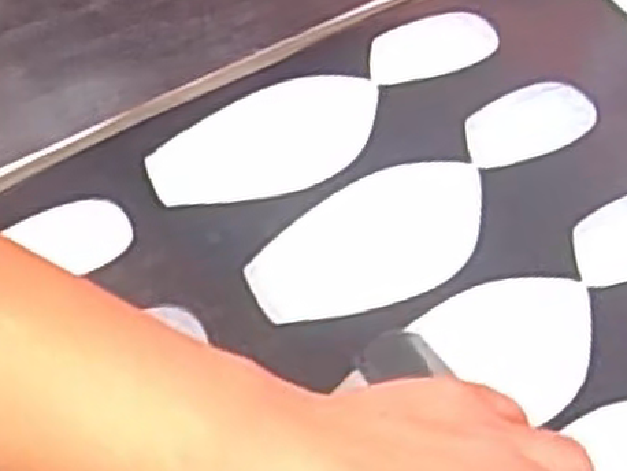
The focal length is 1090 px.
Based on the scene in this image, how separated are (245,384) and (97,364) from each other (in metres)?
0.046

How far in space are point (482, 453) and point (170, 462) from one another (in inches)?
3.65

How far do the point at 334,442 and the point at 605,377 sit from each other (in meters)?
0.161

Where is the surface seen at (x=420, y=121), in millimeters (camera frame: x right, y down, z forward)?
(50, -54, 518)

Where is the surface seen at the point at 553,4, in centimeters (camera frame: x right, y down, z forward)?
(12.6, -12.2, 57.8)

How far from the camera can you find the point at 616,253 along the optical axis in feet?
1.578

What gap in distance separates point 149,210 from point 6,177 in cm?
6.8

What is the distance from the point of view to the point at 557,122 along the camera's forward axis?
0.525 metres

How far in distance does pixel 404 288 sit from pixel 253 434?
160mm

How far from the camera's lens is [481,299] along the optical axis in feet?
1.519

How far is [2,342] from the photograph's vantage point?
0.301 m

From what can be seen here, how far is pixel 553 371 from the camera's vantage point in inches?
17.51

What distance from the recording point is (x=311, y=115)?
0.516 meters

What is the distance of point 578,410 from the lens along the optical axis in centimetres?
43.5

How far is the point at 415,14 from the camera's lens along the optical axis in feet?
1.847

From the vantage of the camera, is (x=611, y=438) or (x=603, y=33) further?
(x=603, y=33)

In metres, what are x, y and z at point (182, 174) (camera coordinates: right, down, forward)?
(-0.059, -0.028, 0.493)

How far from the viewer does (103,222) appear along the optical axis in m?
0.475

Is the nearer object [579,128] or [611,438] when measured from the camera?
[611,438]
